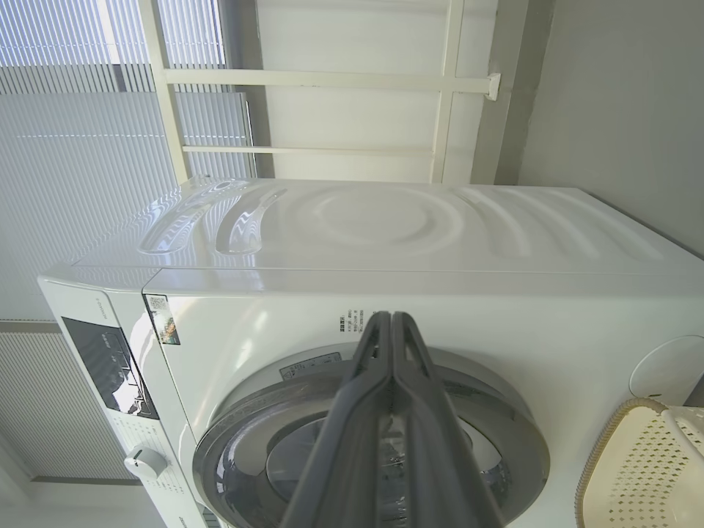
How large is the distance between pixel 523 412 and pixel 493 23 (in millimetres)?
1103

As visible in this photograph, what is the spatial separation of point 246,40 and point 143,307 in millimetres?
940

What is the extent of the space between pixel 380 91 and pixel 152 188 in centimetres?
78.4

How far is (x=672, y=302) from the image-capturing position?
34.3 cm

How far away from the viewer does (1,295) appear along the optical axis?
1.394 m

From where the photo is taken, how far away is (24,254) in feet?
4.311

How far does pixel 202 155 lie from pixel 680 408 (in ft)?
4.153

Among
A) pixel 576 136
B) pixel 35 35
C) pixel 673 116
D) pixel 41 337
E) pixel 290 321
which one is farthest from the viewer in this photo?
pixel 41 337

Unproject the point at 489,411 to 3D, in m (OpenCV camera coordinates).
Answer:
(0.147, 0.157, 0.368)

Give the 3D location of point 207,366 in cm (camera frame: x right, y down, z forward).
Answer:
(-16.2, 11.7, 42.0)

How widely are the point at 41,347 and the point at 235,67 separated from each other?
136.4 centimetres

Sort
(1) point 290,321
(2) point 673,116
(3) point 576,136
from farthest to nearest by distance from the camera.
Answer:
(3) point 576,136
(2) point 673,116
(1) point 290,321

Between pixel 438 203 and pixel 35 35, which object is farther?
pixel 35 35

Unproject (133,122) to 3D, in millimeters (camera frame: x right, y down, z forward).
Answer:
(-650, -423, 1107)

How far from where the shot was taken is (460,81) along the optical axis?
98.8cm

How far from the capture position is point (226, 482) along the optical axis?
45.5 cm

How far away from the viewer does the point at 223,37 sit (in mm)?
1000

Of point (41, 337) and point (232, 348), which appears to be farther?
point (41, 337)

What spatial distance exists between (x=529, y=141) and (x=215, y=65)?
91.1cm

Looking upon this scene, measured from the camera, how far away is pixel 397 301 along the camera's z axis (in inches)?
14.32

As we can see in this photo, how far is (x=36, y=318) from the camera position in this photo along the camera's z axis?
56.60 inches

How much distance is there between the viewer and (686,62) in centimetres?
45.6

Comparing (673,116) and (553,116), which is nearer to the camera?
(673,116)
